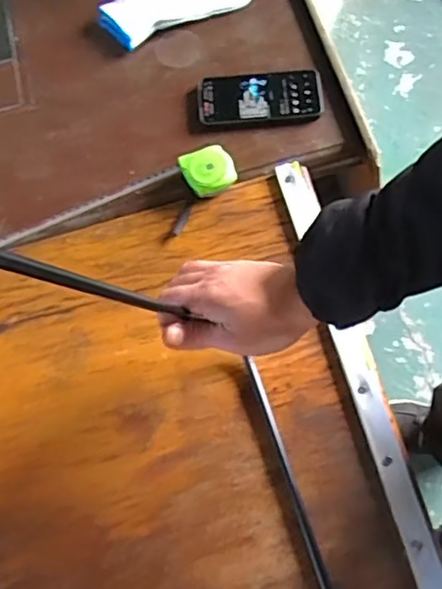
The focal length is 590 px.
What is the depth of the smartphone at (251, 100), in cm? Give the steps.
Edge pixels: (196, 105), (321, 95)
Actual size parallel to the image plane ≈ 16.6 cm
Size in the image = √((321 − 196)² + (105 − 95)²) = 125 px
Depth = focal length × actual size ÷ size in the image = 590 × 16.6 ÷ 125 = 78.4 cm
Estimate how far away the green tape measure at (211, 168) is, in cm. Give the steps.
Edge pixels: (184, 181), (234, 162)
Actual size parallel to the image plane ≈ 6.5 cm
Size in the image = √((234 − 184)² + (181 − 162)²) = 53 px
Depth = focal length × actual size ÷ size in the image = 590 × 6.5 ÷ 53 = 72.4 cm
